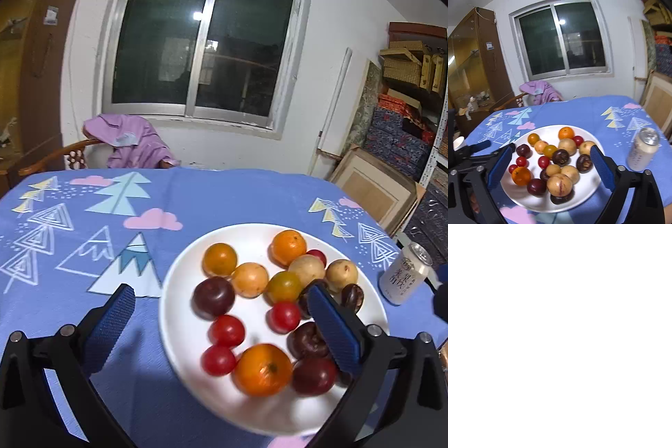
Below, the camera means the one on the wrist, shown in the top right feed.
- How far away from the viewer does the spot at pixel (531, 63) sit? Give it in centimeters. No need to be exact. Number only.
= 138
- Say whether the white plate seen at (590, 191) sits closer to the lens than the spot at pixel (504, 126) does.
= yes
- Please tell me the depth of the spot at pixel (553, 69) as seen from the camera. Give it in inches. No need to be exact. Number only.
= 54
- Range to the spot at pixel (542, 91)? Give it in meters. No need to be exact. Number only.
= 1.05
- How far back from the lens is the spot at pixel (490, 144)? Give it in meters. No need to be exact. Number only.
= 0.21
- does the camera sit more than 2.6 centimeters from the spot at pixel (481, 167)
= yes
